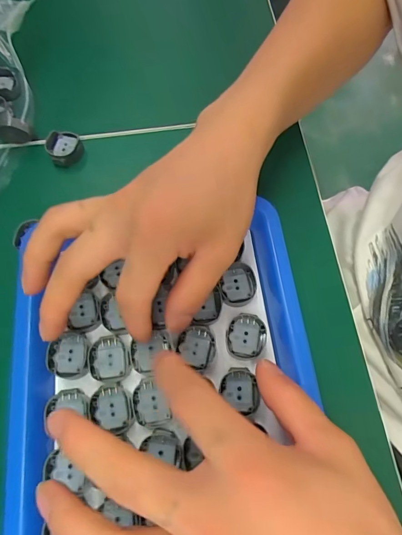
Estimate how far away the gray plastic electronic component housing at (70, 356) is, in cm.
23.0
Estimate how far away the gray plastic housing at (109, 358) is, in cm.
22.8
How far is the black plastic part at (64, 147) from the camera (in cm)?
29.4
